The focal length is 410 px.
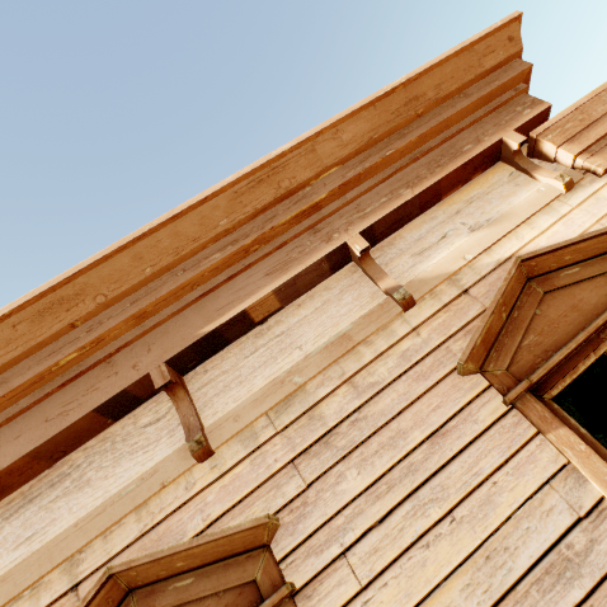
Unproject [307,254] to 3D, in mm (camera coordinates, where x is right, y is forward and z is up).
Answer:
(37, 2612, 326)

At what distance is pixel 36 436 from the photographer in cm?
245

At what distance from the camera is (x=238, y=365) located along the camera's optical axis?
258cm

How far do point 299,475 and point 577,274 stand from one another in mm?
1895

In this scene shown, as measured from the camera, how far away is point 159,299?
257cm

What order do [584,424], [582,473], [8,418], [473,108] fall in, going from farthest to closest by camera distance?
[473,108], [8,418], [584,424], [582,473]

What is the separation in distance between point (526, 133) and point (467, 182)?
0.60 metres

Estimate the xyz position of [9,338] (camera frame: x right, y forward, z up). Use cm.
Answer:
(-168, 255, -18)

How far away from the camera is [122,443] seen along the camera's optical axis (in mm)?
2527

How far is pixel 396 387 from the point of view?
2214mm

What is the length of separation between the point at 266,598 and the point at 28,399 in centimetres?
172

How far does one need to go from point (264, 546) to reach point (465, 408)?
114 cm

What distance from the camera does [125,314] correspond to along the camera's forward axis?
256cm

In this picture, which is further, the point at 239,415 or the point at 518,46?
the point at 518,46

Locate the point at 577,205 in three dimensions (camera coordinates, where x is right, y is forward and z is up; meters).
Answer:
(1.82, 2.48, 0.65)

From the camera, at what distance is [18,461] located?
2.42m

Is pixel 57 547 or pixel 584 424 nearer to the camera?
pixel 584 424

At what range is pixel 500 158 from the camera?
2851 millimetres

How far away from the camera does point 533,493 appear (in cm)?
179

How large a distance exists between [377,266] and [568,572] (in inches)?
68.3

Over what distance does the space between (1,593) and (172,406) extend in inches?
42.2

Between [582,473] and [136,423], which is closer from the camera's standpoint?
[582,473]

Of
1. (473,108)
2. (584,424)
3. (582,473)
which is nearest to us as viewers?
(582,473)
